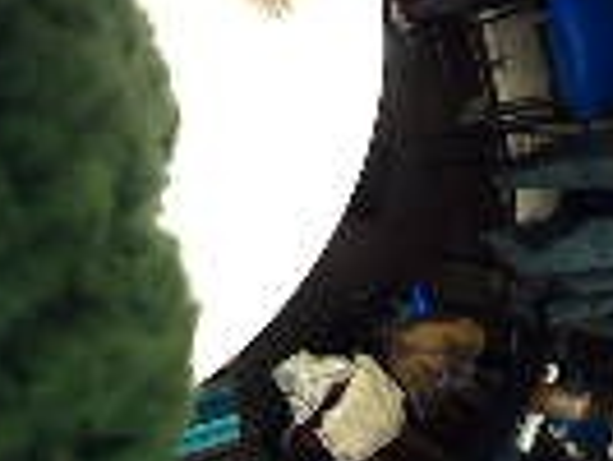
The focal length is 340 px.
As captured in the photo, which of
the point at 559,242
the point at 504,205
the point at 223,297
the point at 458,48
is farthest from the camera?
the point at 504,205

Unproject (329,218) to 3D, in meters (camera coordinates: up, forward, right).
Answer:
(0.014, 0.425, 0.029)

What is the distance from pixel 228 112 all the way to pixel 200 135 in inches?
1.55

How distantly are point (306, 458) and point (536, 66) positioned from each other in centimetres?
255.6

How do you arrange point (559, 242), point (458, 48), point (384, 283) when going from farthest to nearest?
1. point (458, 48)
2. point (384, 283)
3. point (559, 242)

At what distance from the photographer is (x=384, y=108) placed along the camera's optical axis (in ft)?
4.822

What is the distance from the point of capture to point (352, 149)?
433mm

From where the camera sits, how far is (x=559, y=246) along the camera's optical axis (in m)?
1.008

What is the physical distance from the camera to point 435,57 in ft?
5.511

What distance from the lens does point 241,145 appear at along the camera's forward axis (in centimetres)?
34.5

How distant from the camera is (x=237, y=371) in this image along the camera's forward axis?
1.173 m

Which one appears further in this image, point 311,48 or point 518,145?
point 518,145

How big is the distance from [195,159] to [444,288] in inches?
71.78

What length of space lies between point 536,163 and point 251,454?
152.6cm

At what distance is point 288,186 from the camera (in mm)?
384

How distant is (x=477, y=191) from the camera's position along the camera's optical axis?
6.565 feet

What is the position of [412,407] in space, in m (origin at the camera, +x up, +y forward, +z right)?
(-0.720, 1.317, 0.430)

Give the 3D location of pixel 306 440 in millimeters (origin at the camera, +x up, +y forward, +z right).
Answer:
(-711, 1095, 15)

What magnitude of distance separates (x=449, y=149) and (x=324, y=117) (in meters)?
1.609

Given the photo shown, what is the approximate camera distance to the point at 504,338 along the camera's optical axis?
1116 millimetres

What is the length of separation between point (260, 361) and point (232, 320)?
0.943 m

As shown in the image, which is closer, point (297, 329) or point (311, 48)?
point (311, 48)

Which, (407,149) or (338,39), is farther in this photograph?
(407,149)
